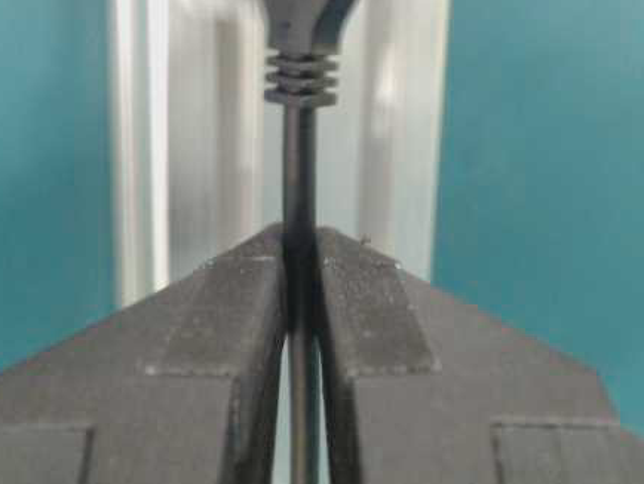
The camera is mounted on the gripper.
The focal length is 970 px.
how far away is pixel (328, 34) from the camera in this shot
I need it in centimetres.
I'd estimate 12.4 cm.
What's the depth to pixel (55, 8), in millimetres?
Its depth is about 175 mm.
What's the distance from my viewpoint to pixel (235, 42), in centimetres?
Maybe 16.8 cm.
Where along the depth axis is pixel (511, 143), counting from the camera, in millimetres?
234 mm.
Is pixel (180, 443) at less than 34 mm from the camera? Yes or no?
No
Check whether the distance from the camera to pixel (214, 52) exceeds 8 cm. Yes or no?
Yes
